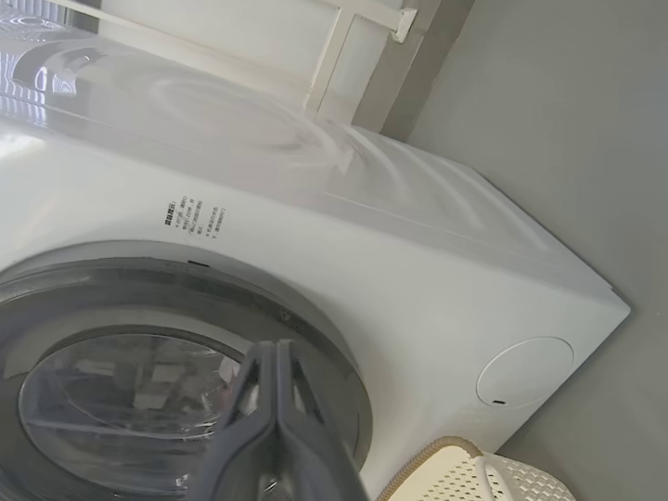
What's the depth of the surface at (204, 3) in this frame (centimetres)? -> about 93 cm
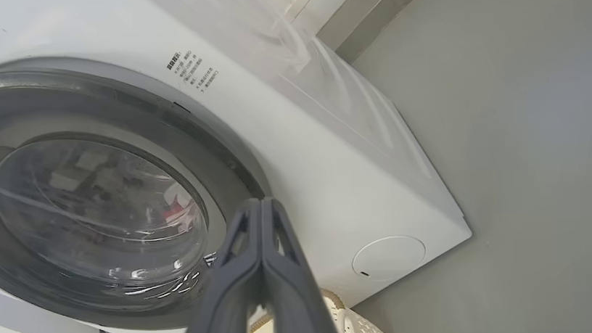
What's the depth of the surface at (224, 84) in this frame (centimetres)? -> about 34 cm
